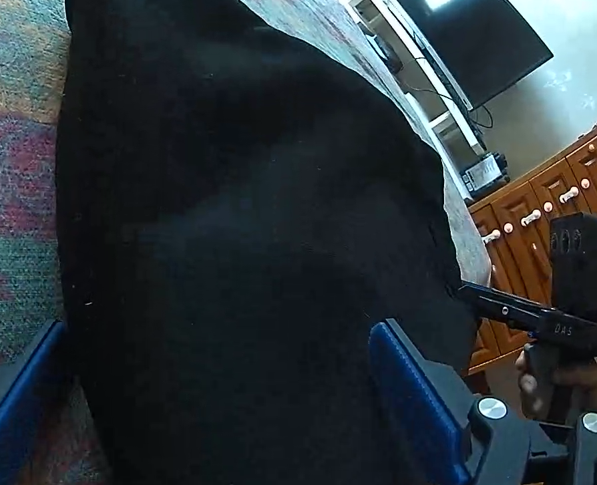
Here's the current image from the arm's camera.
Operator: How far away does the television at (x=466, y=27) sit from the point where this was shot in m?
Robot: 1.629 m
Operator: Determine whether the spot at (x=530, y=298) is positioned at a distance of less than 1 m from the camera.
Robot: no
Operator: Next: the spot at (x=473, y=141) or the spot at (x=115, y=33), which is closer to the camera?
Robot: the spot at (x=115, y=33)
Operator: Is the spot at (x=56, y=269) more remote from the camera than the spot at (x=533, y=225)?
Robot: no
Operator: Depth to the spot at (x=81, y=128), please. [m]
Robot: 0.100 m
